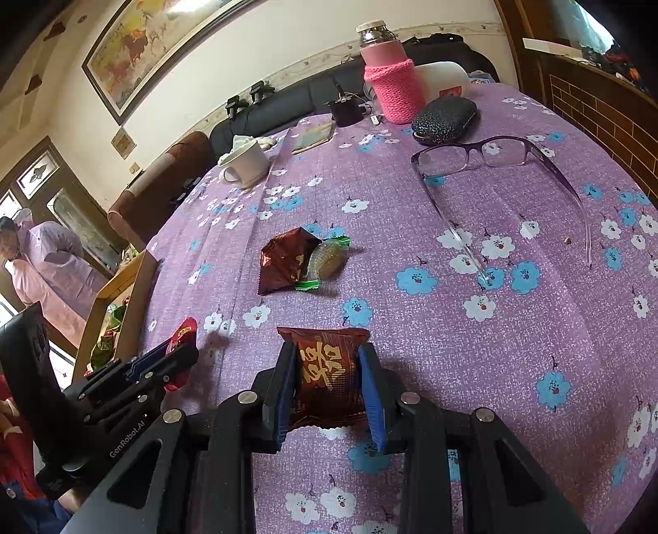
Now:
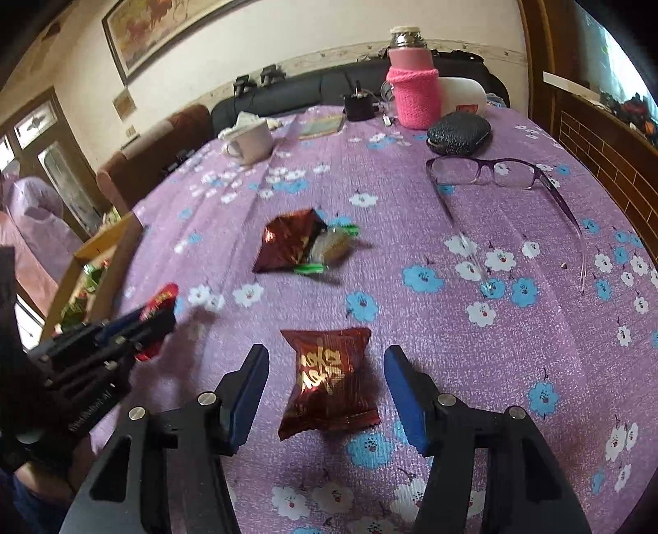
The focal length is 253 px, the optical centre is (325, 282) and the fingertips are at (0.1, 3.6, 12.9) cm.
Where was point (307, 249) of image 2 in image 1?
[304, 267]
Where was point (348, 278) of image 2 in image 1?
[344, 287]
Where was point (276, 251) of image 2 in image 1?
[275, 273]
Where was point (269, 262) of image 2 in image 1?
[270, 284]
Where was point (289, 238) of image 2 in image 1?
[285, 259]
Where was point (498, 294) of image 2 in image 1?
[497, 284]
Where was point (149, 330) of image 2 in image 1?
[174, 363]
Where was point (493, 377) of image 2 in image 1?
[495, 372]
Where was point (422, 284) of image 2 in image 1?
[416, 286]
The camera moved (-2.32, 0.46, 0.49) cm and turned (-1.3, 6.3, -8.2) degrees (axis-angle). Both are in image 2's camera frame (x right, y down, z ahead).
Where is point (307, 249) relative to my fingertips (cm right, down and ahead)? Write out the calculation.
In image 1: (304, 267)
Lens distortion: small
Corrected for the turn = (304, 267) rotated by (1.3, -6.3, 8.2) degrees = (278, 256)
Disparity in x = 278 - 307 = -29 px
Pixels from centre = 278 - 325 = -47 px
Depth = (focal length * move right - pixels from centre * move ahead) / disparity = (253 * (-2.32) - (-47) * 0.49) / (-29) = (-586.96 - (-23.03)) / (-29) = -563.93 / (-29) = 19.4 cm
Right of the camera = (x - centre x) * depth / focal length = (307 - 325) * 19.4 / 253 = -1.4 cm
Down from the camera = (y - centre y) * depth / focal length = (249 - 282) * 19.4 / 253 = -2.5 cm
From the fingertips = (right, down, depth) - fingertips = (-1.4, -2.5, 19.4) - (0.1, 3.6, 12.9) = (-1.5, -6.1, 6.5) cm
Would closing now pinch that exact spot? no
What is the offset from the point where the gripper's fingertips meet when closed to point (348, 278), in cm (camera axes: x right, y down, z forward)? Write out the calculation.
In image 1: (344, 287)
Lens distortion: small
Corrected for the turn = (344, 287) rotated by (1.3, -6.3, 8.2) degrees = (316, 282)
Disparity in x = 316 - 348 = -32 px
Pixels from centre = 316 - 325 = -9 px
Depth = (focal length * move right - pixels from centre * move ahead) / disparity = (253 * (-2.32) - (-9) * 0.49) / (-32) = (-586.96 - (-4.41)) / (-32) = -582.55 / (-32) = 18.2 cm
Right of the camera = (x - centre x) * depth / focal length = (348 - 325) * 18.2 / 253 = 1.7 cm
Down from the camera = (y - centre y) * depth / focal length = (278 - 282) * 18.2 / 253 = -0.3 cm
From the fingertips = (right, down, depth) - fingertips = (1.7, -0.3, 18.2) - (0.1, 3.6, 12.9) = (1.6, -3.9, 5.3) cm
Would closing now pinch that exact spot? no
